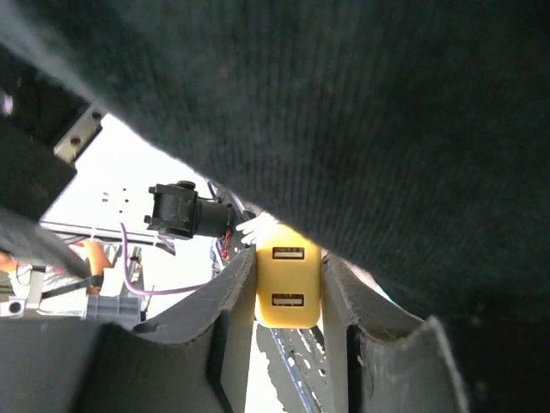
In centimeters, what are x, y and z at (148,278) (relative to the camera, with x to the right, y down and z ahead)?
(-41.5, 23.6, 124.2)

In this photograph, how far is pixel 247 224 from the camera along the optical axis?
60.8cm

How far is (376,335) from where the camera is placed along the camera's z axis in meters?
0.062

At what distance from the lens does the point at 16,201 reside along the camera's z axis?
0.677 feet

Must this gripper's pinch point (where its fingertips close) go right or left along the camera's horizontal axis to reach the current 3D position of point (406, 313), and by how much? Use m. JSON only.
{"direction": "right", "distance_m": 0.024}

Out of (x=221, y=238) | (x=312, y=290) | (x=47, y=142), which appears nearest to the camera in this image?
(x=312, y=290)

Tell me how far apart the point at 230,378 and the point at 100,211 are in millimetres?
535

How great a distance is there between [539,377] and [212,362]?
0.053 meters

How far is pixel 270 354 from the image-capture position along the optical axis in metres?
0.486

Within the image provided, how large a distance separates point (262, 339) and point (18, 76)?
16.39 inches

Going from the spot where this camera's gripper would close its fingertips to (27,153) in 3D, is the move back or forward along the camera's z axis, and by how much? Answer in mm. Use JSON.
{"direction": "forward", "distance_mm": 57}

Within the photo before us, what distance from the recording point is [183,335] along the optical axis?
0.208 feet

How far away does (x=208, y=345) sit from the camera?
0.066 meters

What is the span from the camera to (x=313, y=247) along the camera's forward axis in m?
0.140

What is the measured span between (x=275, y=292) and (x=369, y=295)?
0.055 meters

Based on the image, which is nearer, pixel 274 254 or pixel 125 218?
pixel 274 254

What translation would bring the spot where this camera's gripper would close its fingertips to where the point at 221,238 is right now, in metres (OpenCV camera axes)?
(-0.101, 0.038, 0.528)

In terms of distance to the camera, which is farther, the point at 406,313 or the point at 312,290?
the point at 312,290

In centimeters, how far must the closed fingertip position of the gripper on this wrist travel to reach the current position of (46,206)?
15.3

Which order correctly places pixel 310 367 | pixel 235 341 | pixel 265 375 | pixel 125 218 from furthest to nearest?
1. pixel 125 218
2. pixel 265 375
3. pixel 310 367
4. pixel 235 341

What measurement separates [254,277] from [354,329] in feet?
0.215

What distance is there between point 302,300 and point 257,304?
0.70 inches

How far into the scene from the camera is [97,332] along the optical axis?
36 millimetres

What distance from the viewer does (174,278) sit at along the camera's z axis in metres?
0.964

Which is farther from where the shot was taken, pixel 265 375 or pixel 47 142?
pixel 265 375

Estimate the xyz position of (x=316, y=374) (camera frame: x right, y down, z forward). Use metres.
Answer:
(0.046, 0.184, 0.401)

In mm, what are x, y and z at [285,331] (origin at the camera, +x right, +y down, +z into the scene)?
(14, 159, 469)
